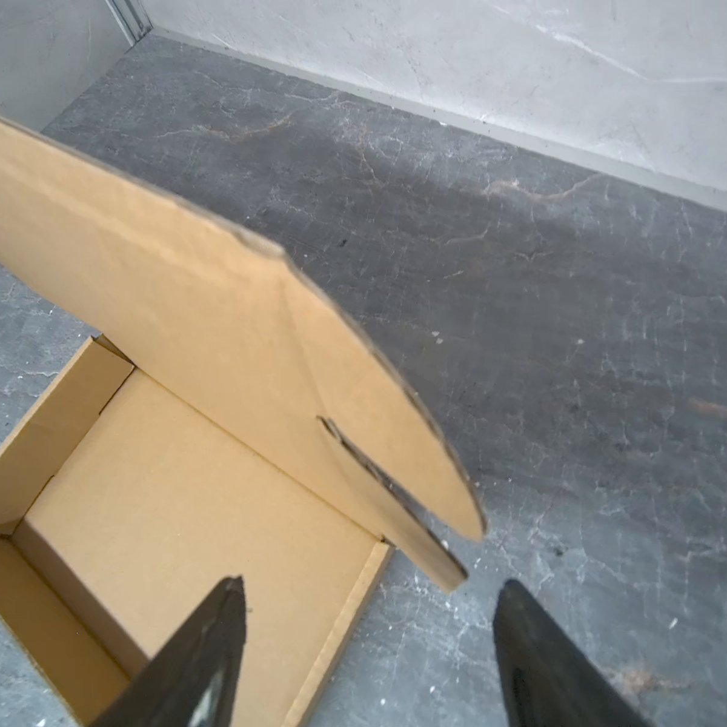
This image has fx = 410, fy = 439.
**so is the box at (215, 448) left of the tool tip or what**
yes

**How far is the box in front of your fingers, counting only the gripper's forward direction?**
202 millimetres

